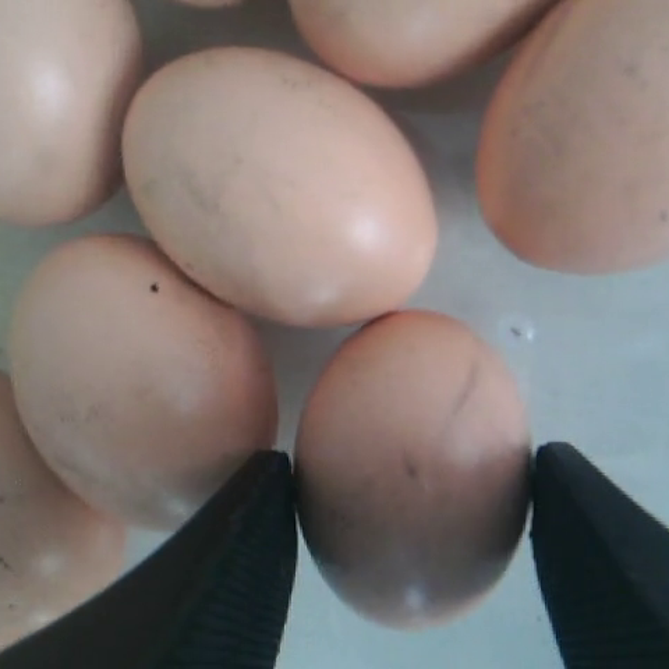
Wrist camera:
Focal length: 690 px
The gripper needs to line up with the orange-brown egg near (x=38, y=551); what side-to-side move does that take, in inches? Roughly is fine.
Best guess: 3 inches left.
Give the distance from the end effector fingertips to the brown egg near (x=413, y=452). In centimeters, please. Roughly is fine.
About 2 centimeters straight-line.
